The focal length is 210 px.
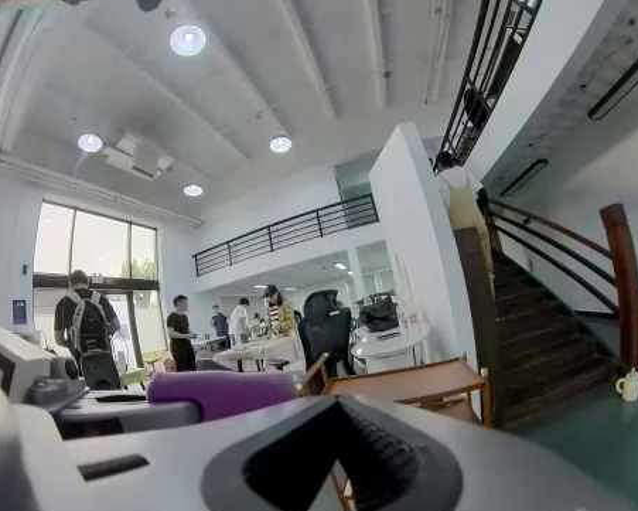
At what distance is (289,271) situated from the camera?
5.342 metres

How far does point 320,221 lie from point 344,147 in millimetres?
1940

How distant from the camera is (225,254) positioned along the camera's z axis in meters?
5.713

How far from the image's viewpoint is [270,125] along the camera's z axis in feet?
15.760

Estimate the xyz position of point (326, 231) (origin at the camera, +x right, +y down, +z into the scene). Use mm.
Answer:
(161, -561, 5026)

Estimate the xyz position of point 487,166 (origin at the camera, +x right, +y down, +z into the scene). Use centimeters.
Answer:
(200.3, -118.2, 215.3)

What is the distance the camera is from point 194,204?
246.95 inches

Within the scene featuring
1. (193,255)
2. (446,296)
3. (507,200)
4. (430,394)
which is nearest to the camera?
(430,394)

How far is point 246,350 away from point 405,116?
231.28 inches

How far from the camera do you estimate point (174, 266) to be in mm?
5334

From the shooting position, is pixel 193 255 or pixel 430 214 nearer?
pixel 430 214

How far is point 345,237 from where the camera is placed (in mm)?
4826

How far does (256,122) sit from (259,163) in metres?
1.267

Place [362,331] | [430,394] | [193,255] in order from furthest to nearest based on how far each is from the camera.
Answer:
1. [193,255]
2. [362,331]
3. [430,394]

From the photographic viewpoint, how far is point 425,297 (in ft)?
4.821

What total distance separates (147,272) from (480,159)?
6971mm

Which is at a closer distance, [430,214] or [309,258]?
[430,214]

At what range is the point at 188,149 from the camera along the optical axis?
468.0 centimetres

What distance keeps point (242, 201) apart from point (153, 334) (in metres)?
4.077

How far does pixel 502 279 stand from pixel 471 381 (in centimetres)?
205.1

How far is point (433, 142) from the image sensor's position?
446.7 centimetres

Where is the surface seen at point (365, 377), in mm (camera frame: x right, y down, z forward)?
(194, 513, 799)

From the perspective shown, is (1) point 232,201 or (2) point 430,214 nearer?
(2) point 430,214
